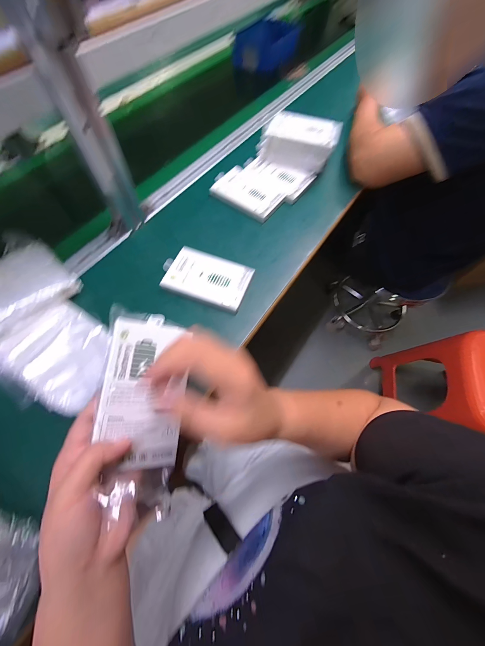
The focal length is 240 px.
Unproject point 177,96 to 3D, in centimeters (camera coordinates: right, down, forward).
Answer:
(-18.1, -63.4, 68.3)

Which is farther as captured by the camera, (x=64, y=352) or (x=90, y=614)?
(x=64, y=352)

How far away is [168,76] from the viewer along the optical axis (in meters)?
0.66

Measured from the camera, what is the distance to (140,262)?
419 millimetres

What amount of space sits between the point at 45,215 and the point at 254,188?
490mm

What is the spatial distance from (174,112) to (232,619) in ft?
3.28

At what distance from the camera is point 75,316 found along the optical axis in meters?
0.37

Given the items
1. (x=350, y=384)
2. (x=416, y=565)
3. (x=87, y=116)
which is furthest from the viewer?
(x=350, y=384)

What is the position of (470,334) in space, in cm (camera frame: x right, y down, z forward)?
(64.0, 3.2, 68.6)

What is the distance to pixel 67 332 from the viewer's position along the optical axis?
0.36 metres

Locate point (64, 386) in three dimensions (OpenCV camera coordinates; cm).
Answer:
(-23.7, 8.5, 32.5)

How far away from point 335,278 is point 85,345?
97.1 centimetres

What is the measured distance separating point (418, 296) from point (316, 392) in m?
0.78

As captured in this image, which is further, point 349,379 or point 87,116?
point 349,379

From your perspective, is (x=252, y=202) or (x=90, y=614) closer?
(x=90, y=614)

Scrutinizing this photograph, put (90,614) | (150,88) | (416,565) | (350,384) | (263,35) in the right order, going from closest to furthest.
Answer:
(416,565) → (90,614) → (150,88) → (263,35) → (350,384)

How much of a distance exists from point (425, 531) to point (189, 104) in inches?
38.47

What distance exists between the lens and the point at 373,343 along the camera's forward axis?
1081 mm

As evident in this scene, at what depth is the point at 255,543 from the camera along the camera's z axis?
0.21 m

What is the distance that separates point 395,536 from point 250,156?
63.4 centimetres

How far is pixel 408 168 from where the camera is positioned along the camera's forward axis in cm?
45.1

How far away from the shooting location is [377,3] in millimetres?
923

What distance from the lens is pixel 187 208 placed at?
0.47m
